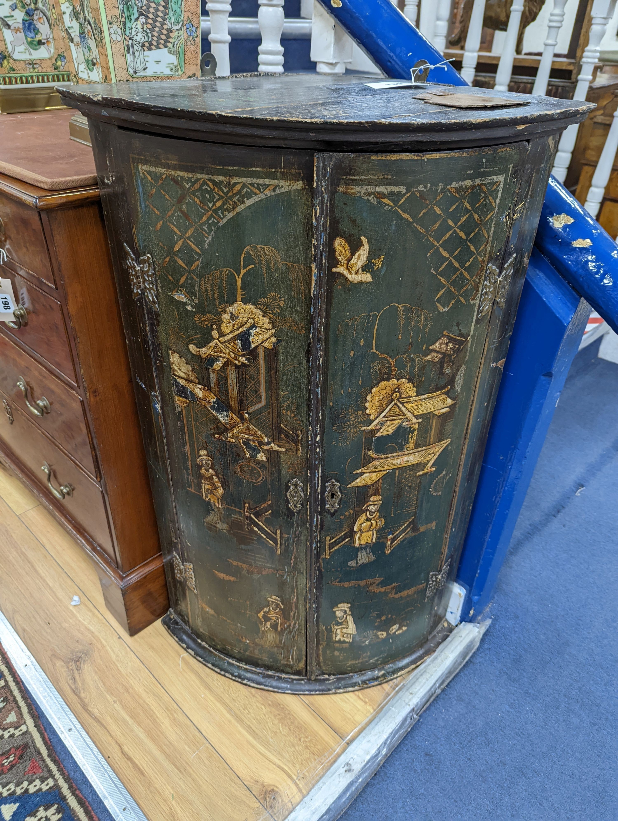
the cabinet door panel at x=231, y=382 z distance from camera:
1020 millimeters
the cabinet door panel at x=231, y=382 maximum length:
739 millimeters
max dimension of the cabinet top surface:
652 millimeters
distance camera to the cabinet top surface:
895 millimeters
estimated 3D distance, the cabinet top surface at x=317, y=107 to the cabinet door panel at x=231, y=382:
384 millimeters
